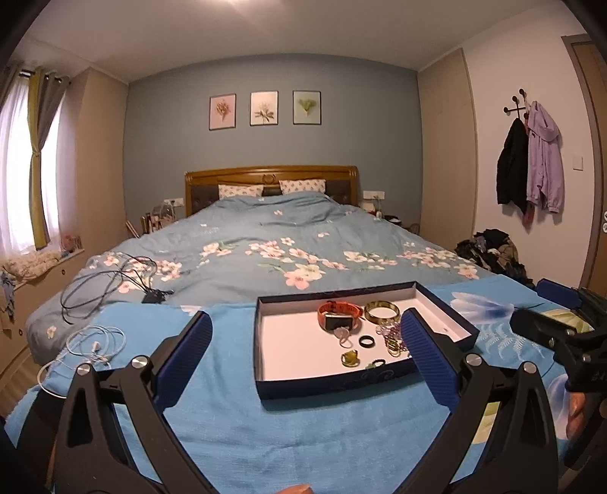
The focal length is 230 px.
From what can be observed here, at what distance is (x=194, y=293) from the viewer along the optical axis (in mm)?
549

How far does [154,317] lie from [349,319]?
0.328 metres

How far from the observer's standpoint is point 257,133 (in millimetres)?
2194

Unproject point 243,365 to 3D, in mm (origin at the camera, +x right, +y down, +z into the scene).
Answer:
(-77, 150, 257)

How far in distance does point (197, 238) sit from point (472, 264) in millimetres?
1277

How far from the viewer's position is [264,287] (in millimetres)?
589

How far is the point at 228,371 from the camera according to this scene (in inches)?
9.55

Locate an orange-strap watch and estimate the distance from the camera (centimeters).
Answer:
(338, 315), 32.7 centimeters

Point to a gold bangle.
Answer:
(381, 312)

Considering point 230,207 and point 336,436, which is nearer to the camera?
point 336,436

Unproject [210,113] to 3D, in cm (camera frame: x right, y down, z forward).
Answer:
(-101.9, -140.9, 207.2)

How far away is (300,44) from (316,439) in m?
2.801

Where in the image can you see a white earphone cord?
[95,342]

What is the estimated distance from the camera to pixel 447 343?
74mm

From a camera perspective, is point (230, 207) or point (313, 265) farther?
point (230, 207)

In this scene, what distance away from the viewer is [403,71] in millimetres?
2091

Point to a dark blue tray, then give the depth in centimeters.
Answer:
[334,385], 21.4 centimeters

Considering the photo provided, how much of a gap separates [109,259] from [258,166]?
1779 mm

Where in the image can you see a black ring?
[367, 341]

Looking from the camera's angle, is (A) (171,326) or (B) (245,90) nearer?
(A) (171,326)

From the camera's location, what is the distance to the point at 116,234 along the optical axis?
6.822ft

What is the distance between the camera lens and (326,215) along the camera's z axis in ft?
6.088
